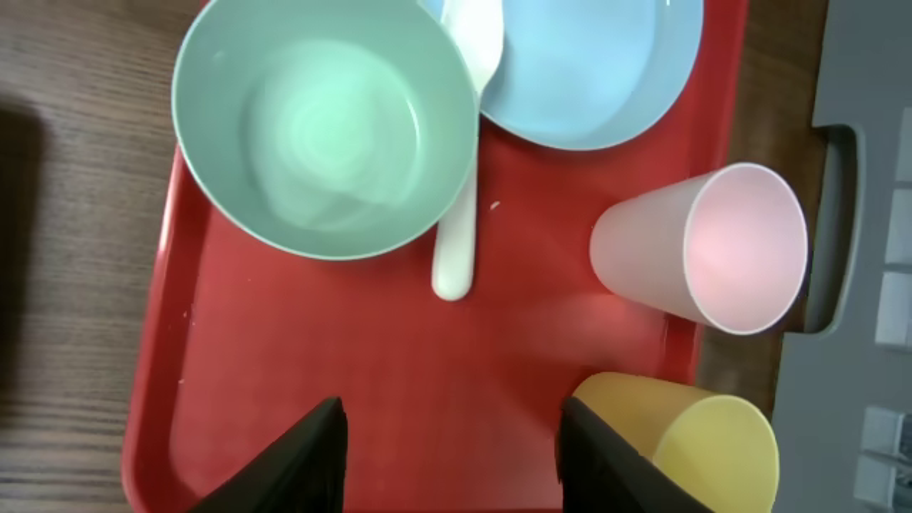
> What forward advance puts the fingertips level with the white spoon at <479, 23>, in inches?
Roughly 6.9 in ahead of the tips.
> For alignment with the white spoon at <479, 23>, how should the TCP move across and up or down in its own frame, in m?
Go 0.011 m right and 0.076 m up.
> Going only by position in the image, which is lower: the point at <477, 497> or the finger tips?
The point at <477, 497> is lower in the image.
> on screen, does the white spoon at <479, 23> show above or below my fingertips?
The white spoon at <479, 23> appears above the fingertips in the picture.
